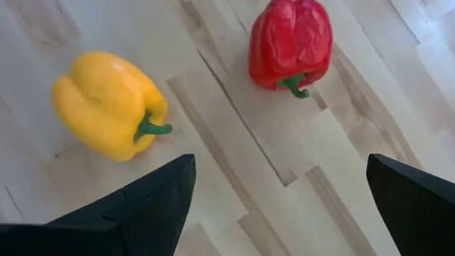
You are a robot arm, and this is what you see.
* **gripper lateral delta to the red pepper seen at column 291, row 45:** Right: 13mm
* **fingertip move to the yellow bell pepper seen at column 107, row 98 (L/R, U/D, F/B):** Left: 121mm / up: 6mm / forward: 90mm
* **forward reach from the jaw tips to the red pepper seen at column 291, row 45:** 133mm
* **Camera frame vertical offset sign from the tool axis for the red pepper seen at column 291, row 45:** Up
